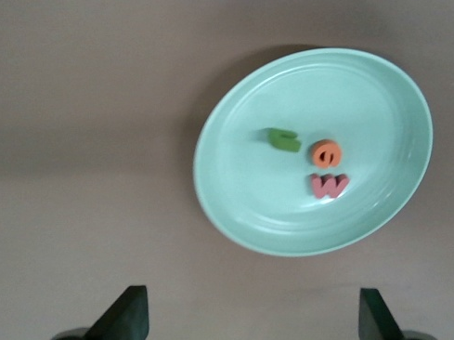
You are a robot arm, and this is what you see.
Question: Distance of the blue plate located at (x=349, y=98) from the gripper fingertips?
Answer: 17.8 cm

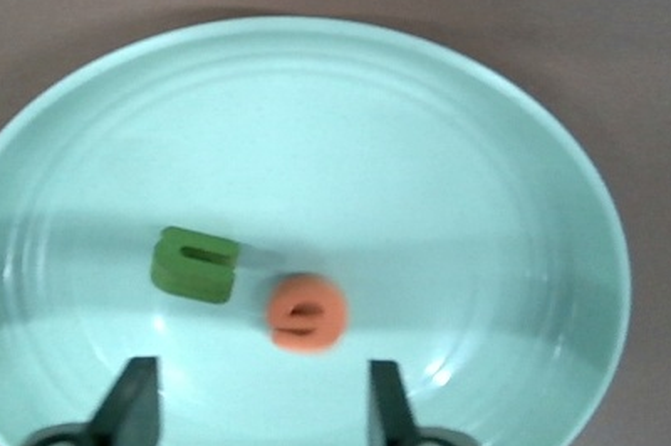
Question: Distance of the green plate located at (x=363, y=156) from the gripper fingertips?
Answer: 6.9 cm

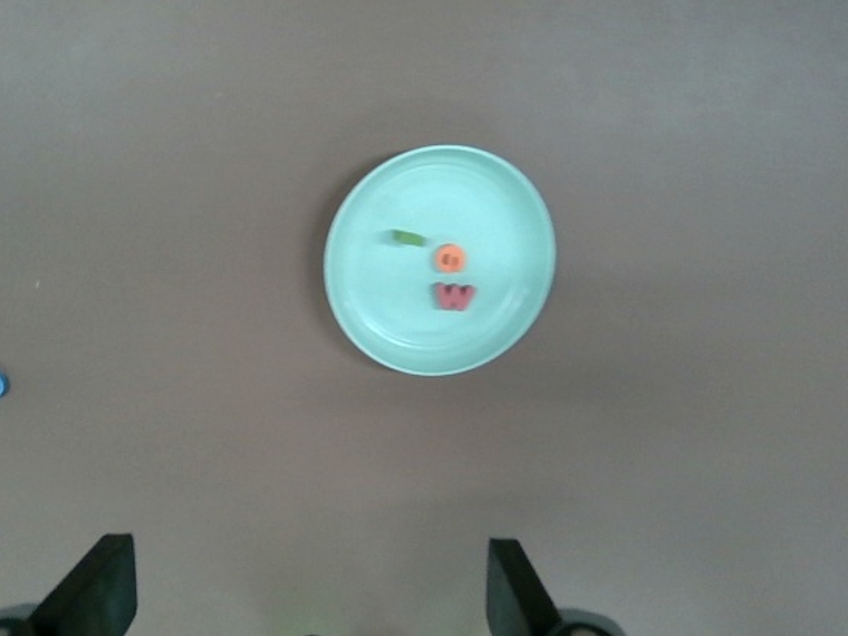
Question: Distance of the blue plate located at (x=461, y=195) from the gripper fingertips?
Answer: 40.2 cm

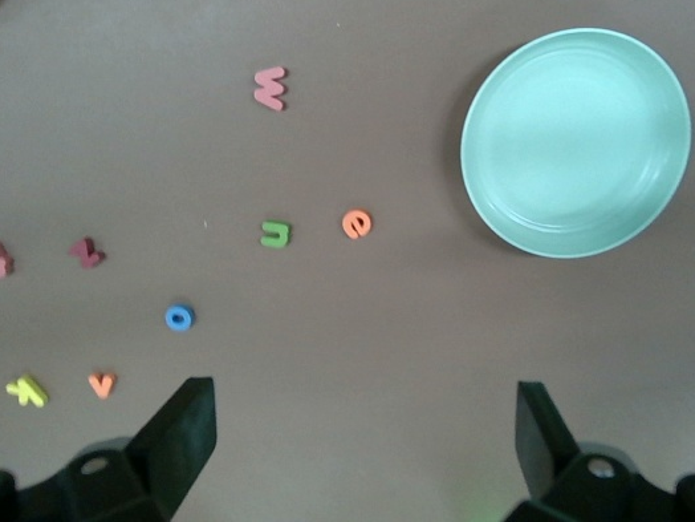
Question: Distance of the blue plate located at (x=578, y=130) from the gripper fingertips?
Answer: 35.8 cm

